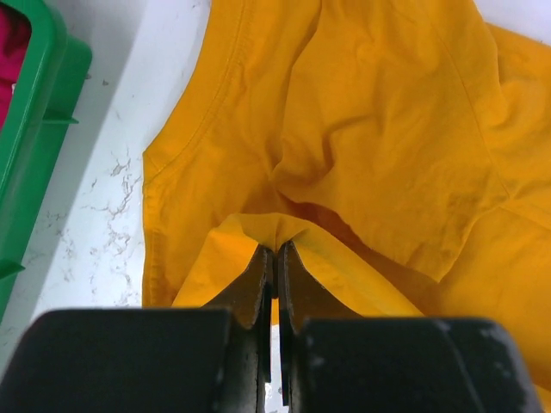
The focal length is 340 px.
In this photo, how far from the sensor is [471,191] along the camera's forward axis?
23.5cm

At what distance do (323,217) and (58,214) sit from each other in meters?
0.203

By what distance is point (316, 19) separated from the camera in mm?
207

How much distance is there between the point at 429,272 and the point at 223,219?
0.154m

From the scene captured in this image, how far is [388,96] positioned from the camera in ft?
0.715

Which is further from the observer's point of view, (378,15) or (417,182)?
(417,182)

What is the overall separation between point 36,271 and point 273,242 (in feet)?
0.771

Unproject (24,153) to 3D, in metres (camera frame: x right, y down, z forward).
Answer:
(-0.146, -0.031, 0.191)

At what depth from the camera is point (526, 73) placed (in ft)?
0.699

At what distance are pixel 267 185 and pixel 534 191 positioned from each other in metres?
0.188

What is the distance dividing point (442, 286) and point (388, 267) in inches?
1.74

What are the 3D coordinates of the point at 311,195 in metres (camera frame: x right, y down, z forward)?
(0.022, -0.009, 0.240)

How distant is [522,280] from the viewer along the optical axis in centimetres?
25.1

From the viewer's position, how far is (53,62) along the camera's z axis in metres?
0.177

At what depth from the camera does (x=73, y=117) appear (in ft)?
0.787

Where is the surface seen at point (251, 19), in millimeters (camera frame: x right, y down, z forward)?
(-18, -120, 214)

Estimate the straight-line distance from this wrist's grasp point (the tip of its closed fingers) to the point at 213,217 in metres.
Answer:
0.104

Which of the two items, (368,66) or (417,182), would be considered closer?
(368,66)

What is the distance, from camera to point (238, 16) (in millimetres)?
214

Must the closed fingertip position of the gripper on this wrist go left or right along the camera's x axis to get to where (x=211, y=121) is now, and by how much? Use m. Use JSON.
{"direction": "left", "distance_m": 0.045}

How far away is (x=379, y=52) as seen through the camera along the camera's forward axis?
213 mm

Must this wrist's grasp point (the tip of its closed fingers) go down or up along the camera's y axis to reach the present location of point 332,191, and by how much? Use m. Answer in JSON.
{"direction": "up", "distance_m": 0.030}

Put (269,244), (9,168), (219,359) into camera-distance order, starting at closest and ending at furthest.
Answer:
(219,359) < (269,244) < (9,168)

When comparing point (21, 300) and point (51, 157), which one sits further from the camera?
point (21, 300)

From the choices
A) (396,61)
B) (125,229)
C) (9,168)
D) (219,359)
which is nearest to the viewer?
(219,359)

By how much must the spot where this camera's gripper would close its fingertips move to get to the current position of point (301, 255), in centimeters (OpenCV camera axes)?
(1.2, 0.4, 0.7)

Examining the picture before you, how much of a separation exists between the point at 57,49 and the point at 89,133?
0.076 metres
